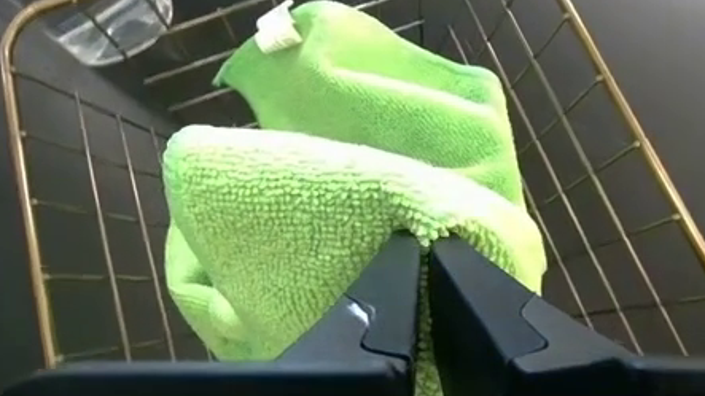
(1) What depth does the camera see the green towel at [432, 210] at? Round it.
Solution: 0.10 m from the camera.
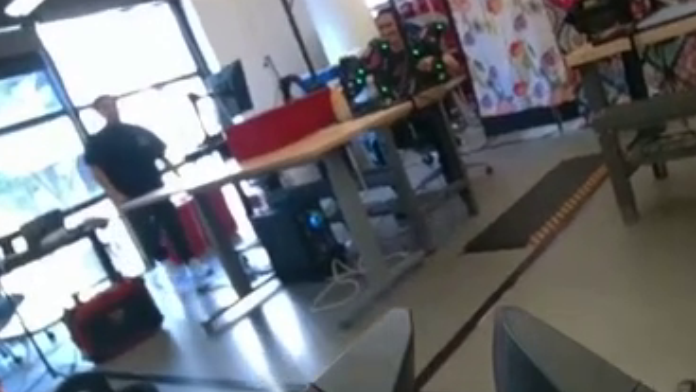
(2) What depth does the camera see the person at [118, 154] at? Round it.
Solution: 4.57 m from the camera.
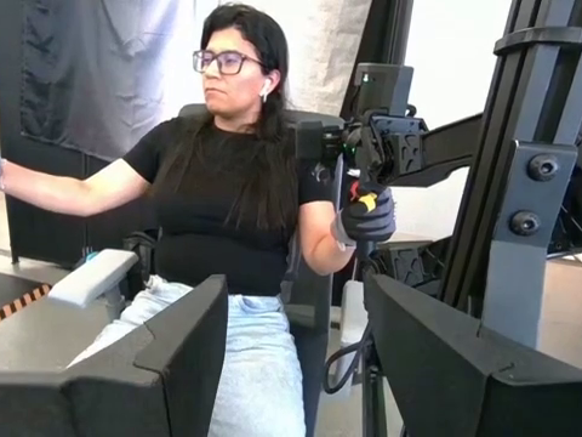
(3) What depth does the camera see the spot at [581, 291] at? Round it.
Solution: 2.87 m from the camera.
